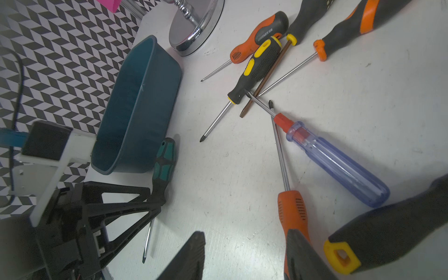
Is the separation between the orange-handled screwdriver at (292, 210) and the camera under 30 cm? -> Yes.
Where along the depth axis is the spot at (236, 77), counting from the camera? -> 22.2 cm.
Tell me the distance between the camera and the spot at (332, 81). -> 14.5 cm.
Who is nearer to the camera, the spot at (105, 220) or the spot at (68, 247)? -> The spot at (68, 247).
Depth check: which is nearer the camera, the spot at (111, 128) or the spot at (252, 36)? -> The spot at (252, 36).
What's the distance to the spot at (86, 247) from the camera position? -> 15.6 cm.
